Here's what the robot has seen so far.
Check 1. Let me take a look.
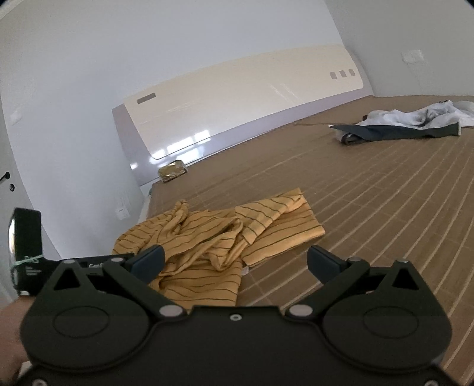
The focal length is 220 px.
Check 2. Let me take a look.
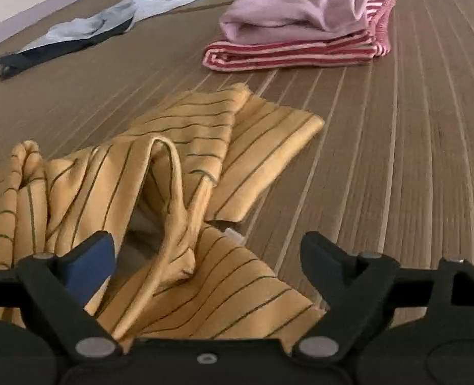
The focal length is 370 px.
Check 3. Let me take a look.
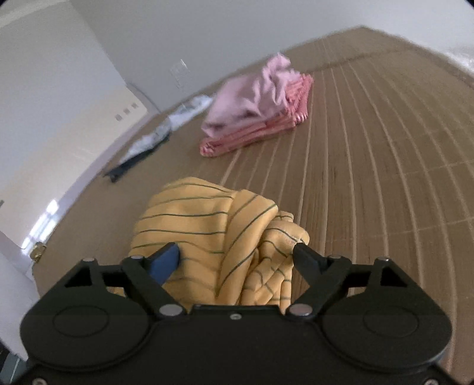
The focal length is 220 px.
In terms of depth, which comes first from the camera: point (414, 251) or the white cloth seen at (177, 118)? point (414, 251)
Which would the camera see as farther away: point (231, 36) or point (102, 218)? point (231, 36)
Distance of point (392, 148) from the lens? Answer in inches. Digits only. 8.0
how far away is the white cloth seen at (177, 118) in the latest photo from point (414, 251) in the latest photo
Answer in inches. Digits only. 36.6
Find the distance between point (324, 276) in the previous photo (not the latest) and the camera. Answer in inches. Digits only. 4.2
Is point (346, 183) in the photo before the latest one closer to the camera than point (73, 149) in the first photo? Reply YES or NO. YES
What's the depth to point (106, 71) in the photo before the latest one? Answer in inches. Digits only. 22.7
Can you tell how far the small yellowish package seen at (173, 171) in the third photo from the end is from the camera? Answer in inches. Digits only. 40.9
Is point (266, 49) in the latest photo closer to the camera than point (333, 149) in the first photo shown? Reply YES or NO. NO
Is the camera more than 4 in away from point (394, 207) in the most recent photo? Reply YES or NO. YES
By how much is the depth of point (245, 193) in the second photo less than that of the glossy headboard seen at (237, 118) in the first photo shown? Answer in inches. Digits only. 38.1
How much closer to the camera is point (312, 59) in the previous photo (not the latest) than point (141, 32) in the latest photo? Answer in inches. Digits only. 41.3
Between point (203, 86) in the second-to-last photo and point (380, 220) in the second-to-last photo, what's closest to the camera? point (380, 220) in the second-to-last photo
